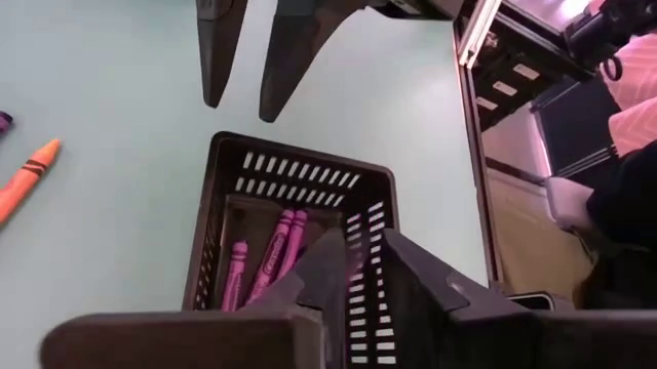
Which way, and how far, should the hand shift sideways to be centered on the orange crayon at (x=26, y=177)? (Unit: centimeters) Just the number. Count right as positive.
-16.8
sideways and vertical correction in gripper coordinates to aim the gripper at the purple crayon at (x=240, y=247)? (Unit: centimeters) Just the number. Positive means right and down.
-6.6, 4.8
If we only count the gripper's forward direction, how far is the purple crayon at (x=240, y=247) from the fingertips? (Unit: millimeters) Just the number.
81
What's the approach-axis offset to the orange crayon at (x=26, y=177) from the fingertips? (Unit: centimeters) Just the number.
6.4
